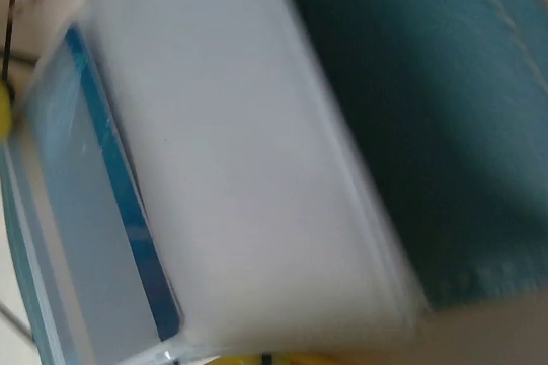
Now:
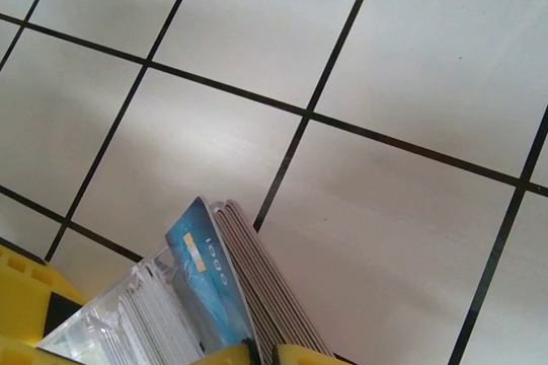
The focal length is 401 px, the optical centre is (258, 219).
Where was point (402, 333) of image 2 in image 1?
out of view
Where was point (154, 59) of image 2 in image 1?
out of view
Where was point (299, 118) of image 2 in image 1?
out of view
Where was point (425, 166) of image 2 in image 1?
out of view
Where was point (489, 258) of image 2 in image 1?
out of view
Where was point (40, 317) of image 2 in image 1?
out of view
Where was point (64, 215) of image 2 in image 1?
out of view
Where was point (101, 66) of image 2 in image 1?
out of view
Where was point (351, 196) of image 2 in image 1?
out of view
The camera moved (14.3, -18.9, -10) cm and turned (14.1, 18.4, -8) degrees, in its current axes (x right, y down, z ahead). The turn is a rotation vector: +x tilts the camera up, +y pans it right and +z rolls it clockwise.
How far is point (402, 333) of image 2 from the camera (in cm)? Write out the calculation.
Match in image 1: out of view, so can't triangulate
Depth by eye: about 16.7 cm
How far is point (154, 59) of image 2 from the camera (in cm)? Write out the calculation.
Match in image 1: out of view, so can't triangulate
Depth by eye: about 22.6 cm
